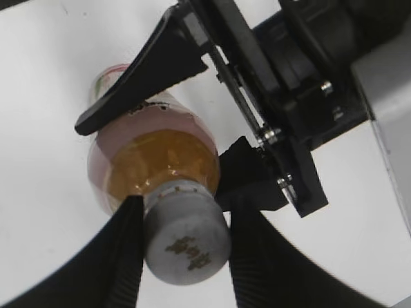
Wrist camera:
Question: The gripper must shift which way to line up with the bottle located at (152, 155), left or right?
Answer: Aligning the TCP with the bottle located at (152, 155) requires a shift to the left.

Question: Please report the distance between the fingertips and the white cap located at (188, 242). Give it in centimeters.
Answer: The separation between the fingertips and the white cap located at (188, 242) measures 1.5 cm.

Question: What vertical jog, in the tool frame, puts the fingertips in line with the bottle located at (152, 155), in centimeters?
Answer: On the wrist cam picture, the bottle located at (152, 155) is away from where the fingers aim, vertically, by 1.5 cm up.

